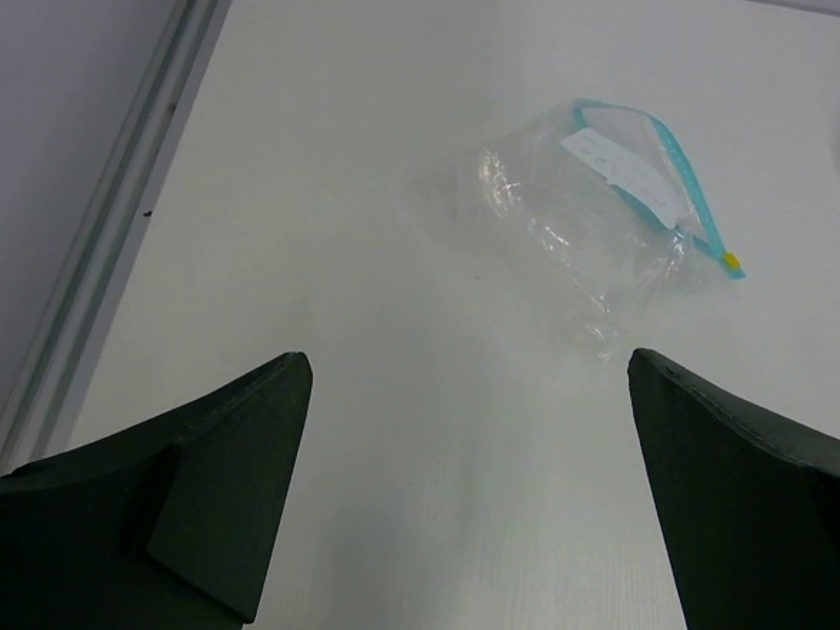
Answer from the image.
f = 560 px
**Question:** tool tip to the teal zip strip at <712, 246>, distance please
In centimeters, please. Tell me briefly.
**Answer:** My estimate: 41.0 cm.

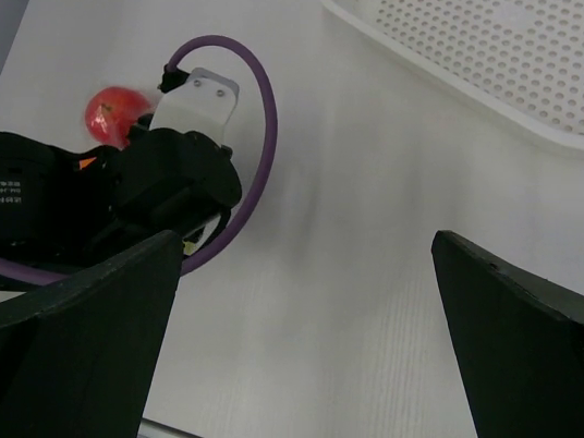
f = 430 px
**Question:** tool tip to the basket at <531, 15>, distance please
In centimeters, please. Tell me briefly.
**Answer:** My estimate: 37.7 cm.

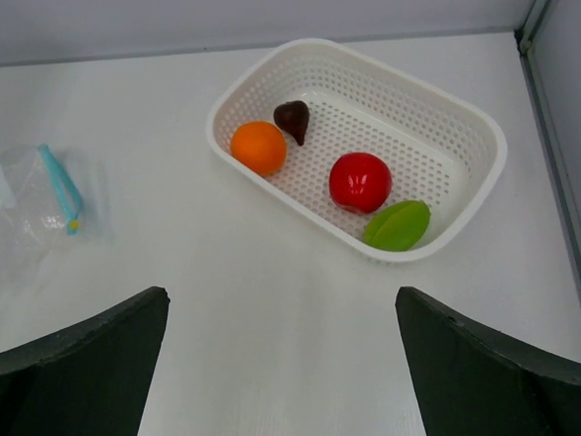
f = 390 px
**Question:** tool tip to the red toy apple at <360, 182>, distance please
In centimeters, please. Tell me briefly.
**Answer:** My estimate: 34.2 cm.

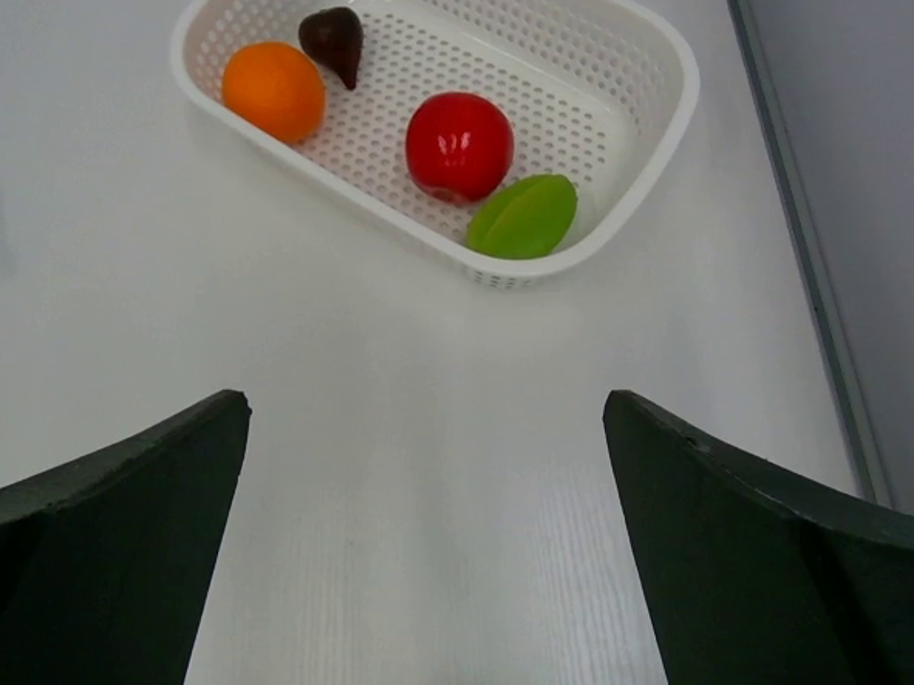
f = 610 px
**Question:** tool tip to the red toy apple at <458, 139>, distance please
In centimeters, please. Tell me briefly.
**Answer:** My estimate: 29.9 cm.

